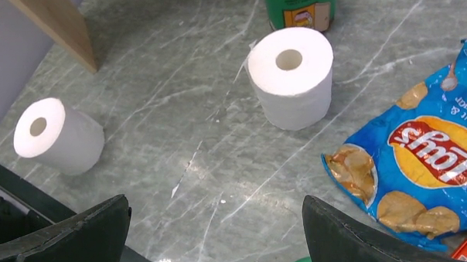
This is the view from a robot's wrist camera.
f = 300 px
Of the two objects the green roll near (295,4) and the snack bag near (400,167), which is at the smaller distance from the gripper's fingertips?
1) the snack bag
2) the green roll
1
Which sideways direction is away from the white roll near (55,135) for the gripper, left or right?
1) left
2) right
2
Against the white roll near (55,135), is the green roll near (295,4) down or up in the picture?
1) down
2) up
2
